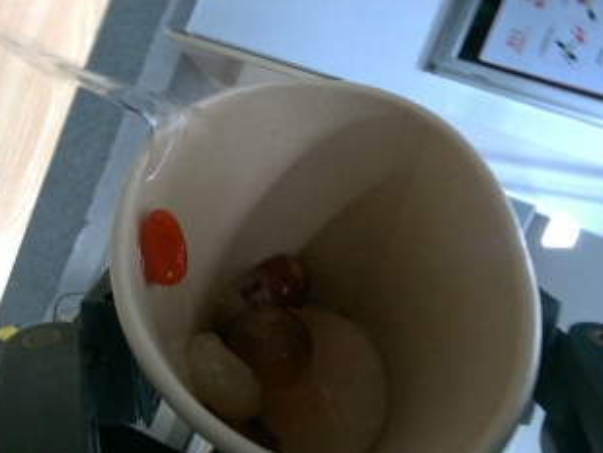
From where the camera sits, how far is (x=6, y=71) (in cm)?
34.2

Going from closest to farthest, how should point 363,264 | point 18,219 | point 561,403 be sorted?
point 561,403
point 363,264
point 18,219

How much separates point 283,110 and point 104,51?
4.536 feet

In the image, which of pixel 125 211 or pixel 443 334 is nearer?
pixel 125 211

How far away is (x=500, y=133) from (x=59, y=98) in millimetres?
1280

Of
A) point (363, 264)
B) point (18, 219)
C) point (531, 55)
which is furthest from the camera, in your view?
point (531, 55)

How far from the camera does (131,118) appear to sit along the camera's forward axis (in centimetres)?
148.3

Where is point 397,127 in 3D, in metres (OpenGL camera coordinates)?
(0.022, 0.023, -0.100)

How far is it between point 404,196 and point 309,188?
2.9cm

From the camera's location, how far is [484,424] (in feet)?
0.215

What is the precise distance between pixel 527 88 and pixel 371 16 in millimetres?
522

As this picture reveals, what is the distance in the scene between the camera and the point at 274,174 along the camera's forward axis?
0.385ft

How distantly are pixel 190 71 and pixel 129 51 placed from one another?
418 mm

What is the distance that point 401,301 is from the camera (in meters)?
0.124

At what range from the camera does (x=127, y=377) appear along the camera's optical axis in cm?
7.3

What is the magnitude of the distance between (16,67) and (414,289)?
397 millimetres

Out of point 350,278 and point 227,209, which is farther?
point 350,278

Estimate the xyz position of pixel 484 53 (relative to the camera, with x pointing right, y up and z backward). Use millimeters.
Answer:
(549, 521, -1330)

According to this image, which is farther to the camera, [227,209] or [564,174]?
[564,174]

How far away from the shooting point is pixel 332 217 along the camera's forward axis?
0.134 meters

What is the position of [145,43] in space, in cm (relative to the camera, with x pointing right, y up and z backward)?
(-53.4, 62.4, -140.3)

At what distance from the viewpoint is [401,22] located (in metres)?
1.372

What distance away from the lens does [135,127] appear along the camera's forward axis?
1.531 metres
